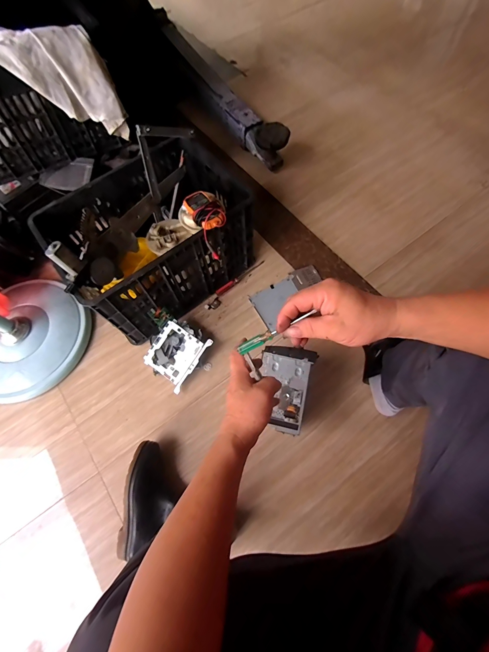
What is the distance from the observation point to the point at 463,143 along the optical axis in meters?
1.171

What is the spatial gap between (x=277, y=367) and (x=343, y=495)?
1.218 ft

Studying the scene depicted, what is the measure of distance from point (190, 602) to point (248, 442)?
0.146 meters

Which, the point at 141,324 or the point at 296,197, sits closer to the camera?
the point at 141,324

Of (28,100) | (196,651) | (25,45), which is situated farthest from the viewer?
(28,100)

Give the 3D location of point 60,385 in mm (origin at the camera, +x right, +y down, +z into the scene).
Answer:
(-544, 176, 861)

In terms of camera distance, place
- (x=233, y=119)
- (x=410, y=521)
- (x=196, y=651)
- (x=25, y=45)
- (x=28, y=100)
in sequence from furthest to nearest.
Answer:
(x=233, y=119) → (x=28, y=100) → (x=25, y=45) → (x=410, y=521) → (x=196, y=651)

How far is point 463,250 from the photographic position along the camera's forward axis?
1.016m

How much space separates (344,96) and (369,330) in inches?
65.29

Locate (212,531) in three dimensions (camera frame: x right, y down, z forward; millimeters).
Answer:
(-30, 197, 279)

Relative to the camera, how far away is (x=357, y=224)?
1087mm

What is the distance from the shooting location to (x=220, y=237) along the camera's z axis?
78.3 cm

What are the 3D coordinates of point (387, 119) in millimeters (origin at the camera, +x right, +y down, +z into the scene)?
(580, -837, 1177)

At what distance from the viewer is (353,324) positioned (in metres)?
0.311

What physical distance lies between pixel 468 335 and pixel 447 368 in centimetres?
14.7

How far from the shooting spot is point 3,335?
34.75 inches

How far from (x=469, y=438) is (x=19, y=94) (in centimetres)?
117.9

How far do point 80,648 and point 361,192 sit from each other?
128.6cm

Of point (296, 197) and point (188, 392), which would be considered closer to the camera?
point (188, 392)

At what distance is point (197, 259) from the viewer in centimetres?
78.2

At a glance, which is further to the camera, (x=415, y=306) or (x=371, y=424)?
(x=371, y=424)

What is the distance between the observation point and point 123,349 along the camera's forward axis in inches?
34.91

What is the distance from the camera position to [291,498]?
707mm
